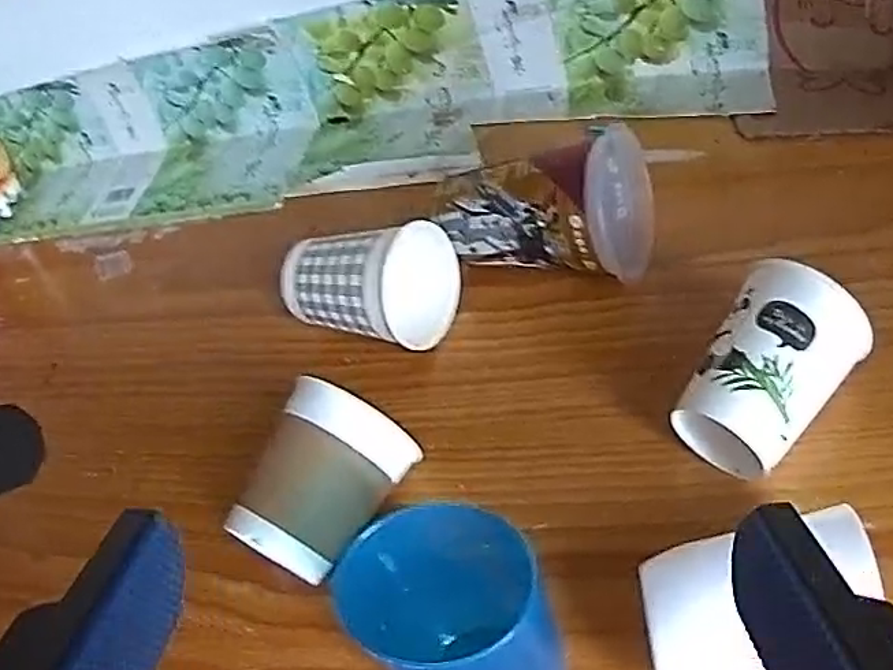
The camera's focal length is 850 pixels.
1. In photo terms, if a rope tied to the plain white cup located at (689,618) is pulled leftwards, does the plain white cup located at (689,618) move toward the centre or away from the centre?
toward the centre
2. To avoid crossing, the arm entering from the image's right edge should take which object, the panda-print cup located at (771,365) or the lid?
the panda-print cup
3. Pushing the blue plastic cup located at (457,611) in a straight line until it touches the panda-print cup located at (771,365): which way does the blue plastic cup located at (457,611) travel in the camera's view, right or left?
right
4. A person faces the camera. To push the lid toward the brown-sleeved paper cup located at (323,475), which way should they slide it, their left or right?
right
5. Which way would a fan aimed from the blue plastic cup located at (457,611) at the plain white cup located at (689,618) push the air, left or right as seen by the camera?
right
6. Does the lid miss out on being the less distant of it and the plain white cup located at (689,618) from the lens?
yes
